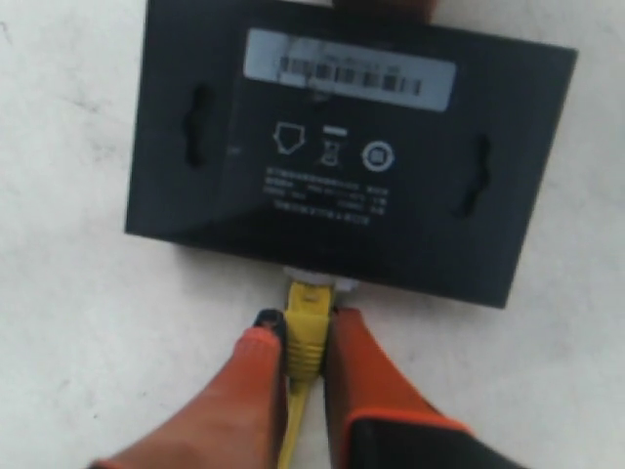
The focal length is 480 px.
Does the spot at (102, 229) fall at a range of less than 5.5 cm from the camera?
No
From where this photo was taken, how far away is the spot at (31, 388)? Answer in a sentence.
The spot at (31, 388) has a depth from the camera of 13.4 cm.
how much further is the spot at (433, 187) than the spot at (391, 427) from the cam
Answer in a sentence.
Behind the spot at (391, 427), at a greater camera distance, sits the spot at (433, 187), by 3.2 cm.
Camera distance of the spot at (71, 34)? Tell me briefly.
The depth of the spot at (71, 34) is 12.3 cm.
How far is the spot at (108, 59) from me, looking through this camera? Answer in a sentence.
The range from the camera to the spot at (108, 59) is 12.4 cm.
how far away is the spot at (450, 182) from the camera in this shot
Answer in a sentence.
Along the camera's viewing axis, the spot at (450, 182) is 10.1 cm out.
